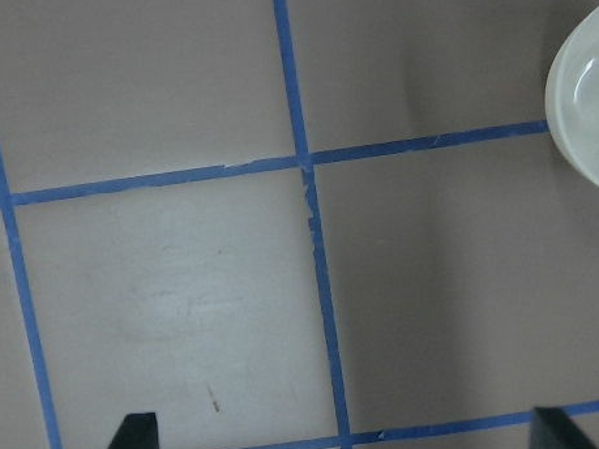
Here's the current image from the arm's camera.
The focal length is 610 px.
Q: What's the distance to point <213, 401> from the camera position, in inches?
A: 20.7
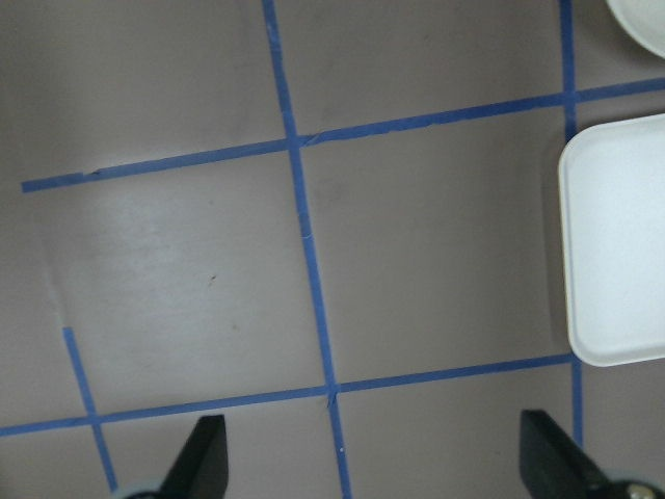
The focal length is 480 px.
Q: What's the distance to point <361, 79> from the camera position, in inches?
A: 16.1
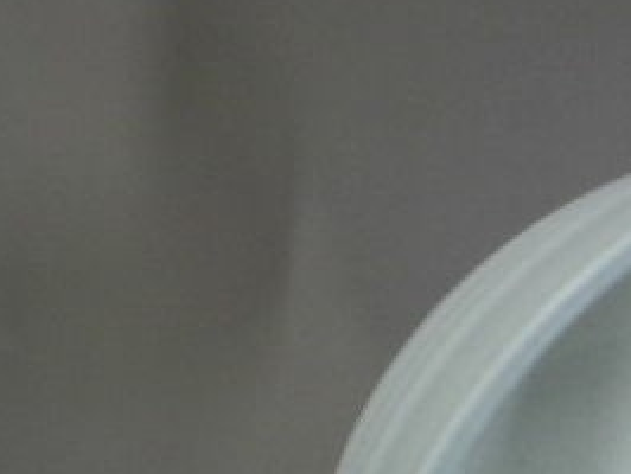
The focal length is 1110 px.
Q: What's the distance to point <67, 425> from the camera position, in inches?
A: 9.7
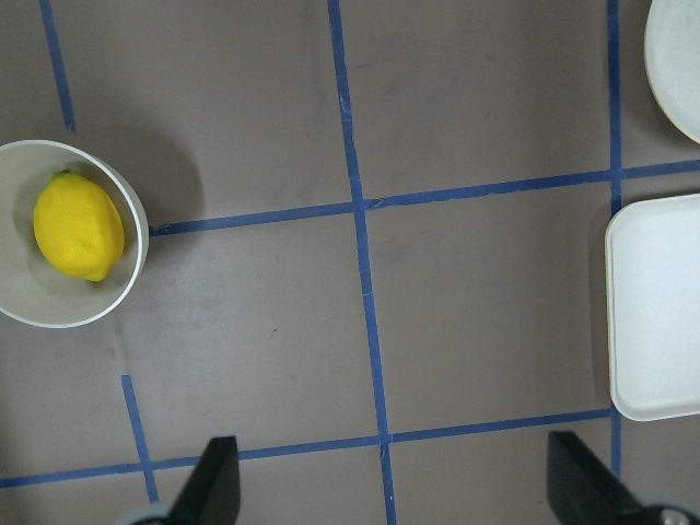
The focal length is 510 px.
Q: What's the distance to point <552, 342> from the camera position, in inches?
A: 19.9
